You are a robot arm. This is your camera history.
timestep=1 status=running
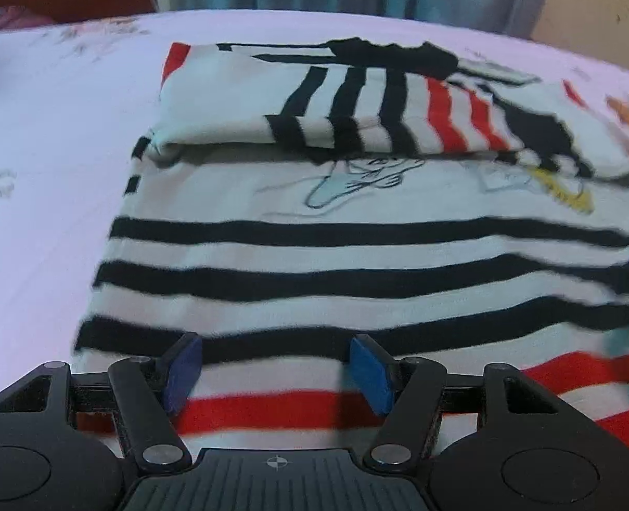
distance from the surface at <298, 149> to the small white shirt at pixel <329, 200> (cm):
5.0
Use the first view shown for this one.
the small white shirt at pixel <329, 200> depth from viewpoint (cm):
22.0
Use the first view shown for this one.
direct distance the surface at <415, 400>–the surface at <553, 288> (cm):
15.1
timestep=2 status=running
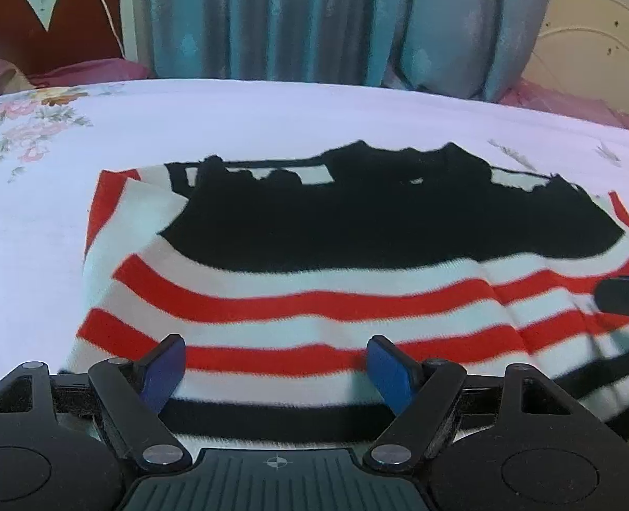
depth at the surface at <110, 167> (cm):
31.4
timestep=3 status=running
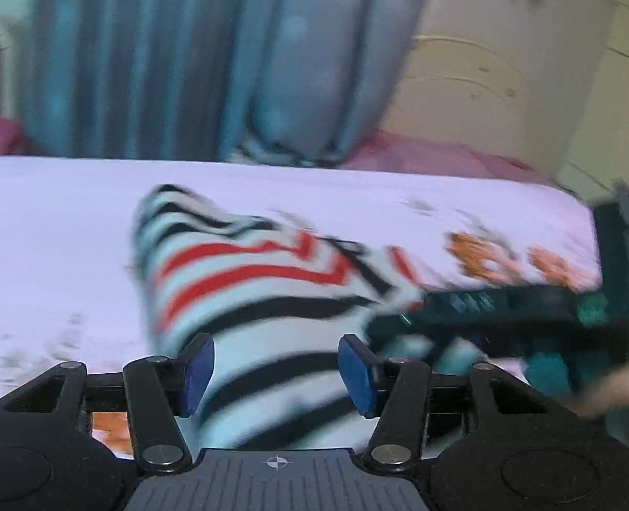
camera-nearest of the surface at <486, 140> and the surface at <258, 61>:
surface at <258, 61>
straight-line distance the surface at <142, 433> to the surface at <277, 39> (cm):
147.4
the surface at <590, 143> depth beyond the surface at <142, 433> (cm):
214.1
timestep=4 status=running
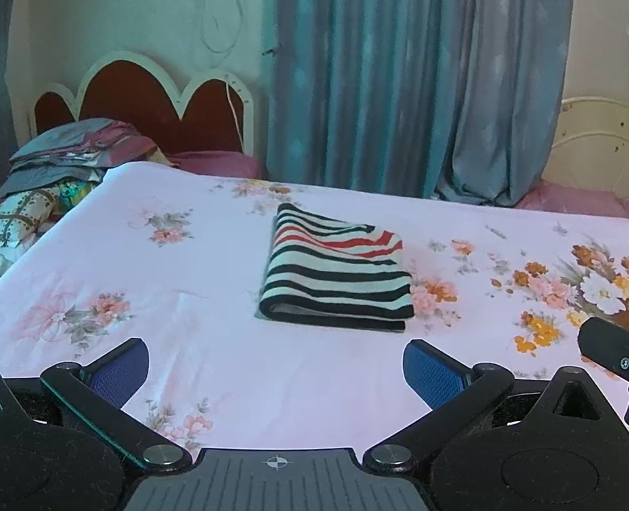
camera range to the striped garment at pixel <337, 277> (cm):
66.3
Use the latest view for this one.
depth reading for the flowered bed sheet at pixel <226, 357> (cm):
55.9
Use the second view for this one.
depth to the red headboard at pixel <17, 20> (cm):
94.5
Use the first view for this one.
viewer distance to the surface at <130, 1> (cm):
118.2
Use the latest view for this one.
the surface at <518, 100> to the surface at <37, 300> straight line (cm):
207.5
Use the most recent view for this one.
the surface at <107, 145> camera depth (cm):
143.7
